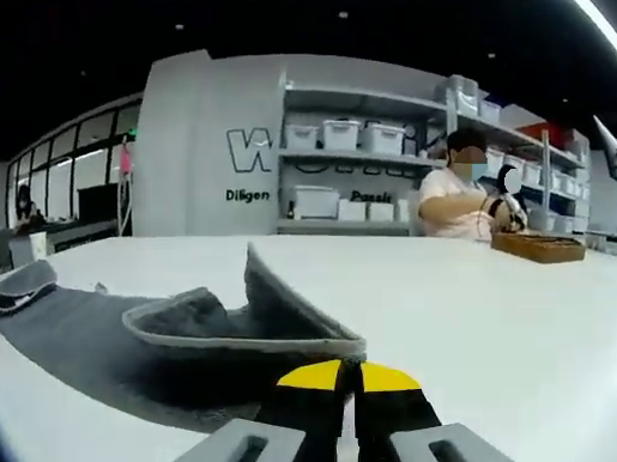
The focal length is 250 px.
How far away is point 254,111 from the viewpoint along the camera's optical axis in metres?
2.44

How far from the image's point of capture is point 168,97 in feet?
7.19

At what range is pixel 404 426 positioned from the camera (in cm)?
5.5

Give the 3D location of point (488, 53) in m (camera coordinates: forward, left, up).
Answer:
(1.750, -1.873, 2.063)

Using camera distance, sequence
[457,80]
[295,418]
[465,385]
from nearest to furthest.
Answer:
[295,418] → [465,385] → [457,80]

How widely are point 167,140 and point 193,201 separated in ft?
2.42

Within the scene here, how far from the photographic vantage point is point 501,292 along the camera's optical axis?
1.043 feet

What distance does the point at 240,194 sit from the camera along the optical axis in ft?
8.35

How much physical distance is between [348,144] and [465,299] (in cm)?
179.1

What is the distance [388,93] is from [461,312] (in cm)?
214.7

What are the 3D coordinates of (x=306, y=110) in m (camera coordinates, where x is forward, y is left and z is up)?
(2.426, 0.056, 1.249)

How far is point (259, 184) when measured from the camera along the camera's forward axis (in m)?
2.55

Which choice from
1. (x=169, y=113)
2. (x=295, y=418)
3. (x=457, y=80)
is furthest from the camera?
(x=169, y=113)

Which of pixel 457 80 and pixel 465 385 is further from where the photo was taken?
pixel 457 80

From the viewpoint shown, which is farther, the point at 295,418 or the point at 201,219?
the point at 201,219

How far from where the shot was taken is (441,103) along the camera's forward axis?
2.21 meters

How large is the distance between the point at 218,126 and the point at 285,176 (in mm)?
935

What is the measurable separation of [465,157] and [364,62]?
2096 mm

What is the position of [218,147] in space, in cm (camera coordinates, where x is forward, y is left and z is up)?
(245.4, 96.0, 87.4)

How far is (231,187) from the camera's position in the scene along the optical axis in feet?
8.29

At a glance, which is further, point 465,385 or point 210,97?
point 210,97

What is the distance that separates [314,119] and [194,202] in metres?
1.51

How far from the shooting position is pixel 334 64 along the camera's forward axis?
240.8 centimetres
